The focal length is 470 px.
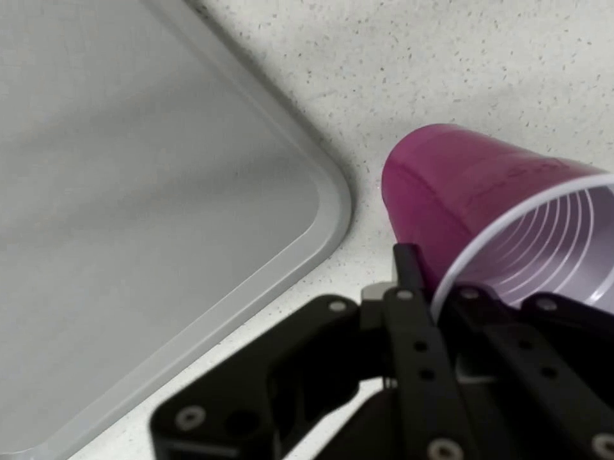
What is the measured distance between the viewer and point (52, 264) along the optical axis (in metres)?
0.332

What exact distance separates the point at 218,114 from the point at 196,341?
183 mm

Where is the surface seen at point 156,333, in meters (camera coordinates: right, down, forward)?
(-0.119, 0.082, 0.376)

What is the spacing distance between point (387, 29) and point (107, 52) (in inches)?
6.25

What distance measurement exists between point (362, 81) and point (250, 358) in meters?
0.226

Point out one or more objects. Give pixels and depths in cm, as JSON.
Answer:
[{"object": "cup", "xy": [458, 179], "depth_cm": 15.4}]

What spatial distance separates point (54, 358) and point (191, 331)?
110 mm

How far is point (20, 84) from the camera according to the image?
0.268m

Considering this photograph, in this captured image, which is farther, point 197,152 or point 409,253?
point 197,152

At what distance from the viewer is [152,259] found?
0.340m

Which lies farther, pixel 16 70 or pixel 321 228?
pixel 321 228

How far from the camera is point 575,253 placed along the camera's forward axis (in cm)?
18.5

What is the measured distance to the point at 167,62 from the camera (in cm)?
27.0

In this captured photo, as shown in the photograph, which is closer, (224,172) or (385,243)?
(224,172)

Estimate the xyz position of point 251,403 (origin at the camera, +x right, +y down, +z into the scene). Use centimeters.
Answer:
(-1.1, 3.3, 9.1)

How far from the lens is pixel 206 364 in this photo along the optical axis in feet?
1.279

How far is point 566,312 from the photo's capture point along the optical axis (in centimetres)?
11.4

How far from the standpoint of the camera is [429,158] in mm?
187
